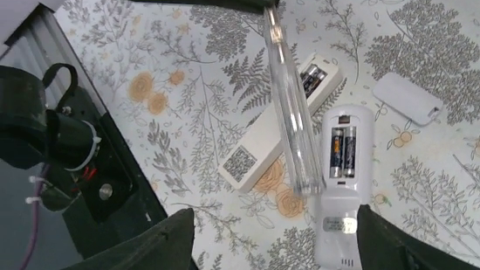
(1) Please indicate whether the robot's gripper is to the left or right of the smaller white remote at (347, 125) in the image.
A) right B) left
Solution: B) left
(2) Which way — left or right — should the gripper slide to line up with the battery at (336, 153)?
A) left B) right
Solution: B) right
